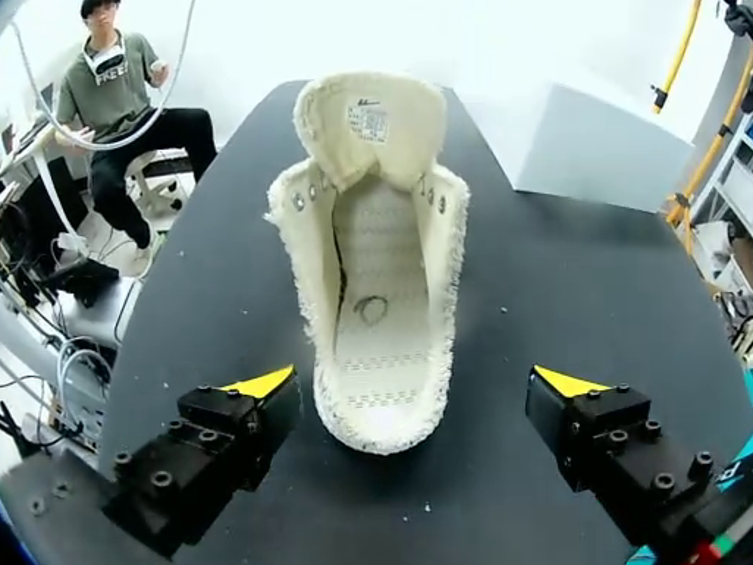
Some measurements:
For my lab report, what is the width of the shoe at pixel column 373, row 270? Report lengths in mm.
around 85mm

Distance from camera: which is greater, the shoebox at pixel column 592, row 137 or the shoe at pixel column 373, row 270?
the shoebox

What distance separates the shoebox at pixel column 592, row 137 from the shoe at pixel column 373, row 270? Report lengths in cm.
around 28.7cm

